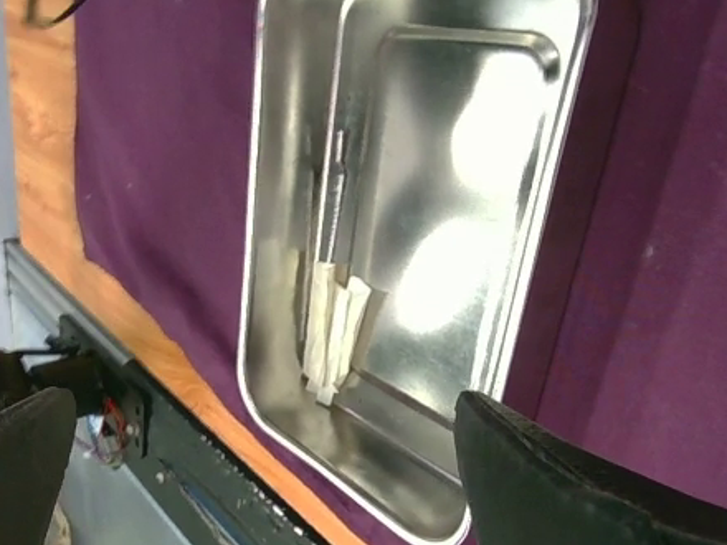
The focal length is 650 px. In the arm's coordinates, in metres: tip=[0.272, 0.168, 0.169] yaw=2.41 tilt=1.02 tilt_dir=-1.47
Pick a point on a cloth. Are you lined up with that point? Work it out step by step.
Cloth: pixel (688, 352)
Where the gripper would land if lowered straight down: (527, 324)
Error right in the image ~ 0.038 m
Error up in the image ~ -0.008 m
Image right, in the arm's axes = (cos(yaw), sin(yaw)) = (cos(2.41), sin(2.41)) = (-0.744, 0.668)
Image up, in the arm's axes = (-sin(yaw), cos(yaw)) = (-0.668, -0.744)
Move = error right * image right + error up * image up = 0.038 * (-0.744, 0.668) + (-0.008) * (-0.668, -0.744) = (-0.023, 0.031) m
Goal = tip + move = (0.272, 0.168) + (-0.023, 0.031) = (0.249, 0.199) m
Distance to move = sqrt((-0.023)**2 + 0.031**2) = 0.039 m
Lined up (within 0.02 m)? 0.039 >= 0.02, so no
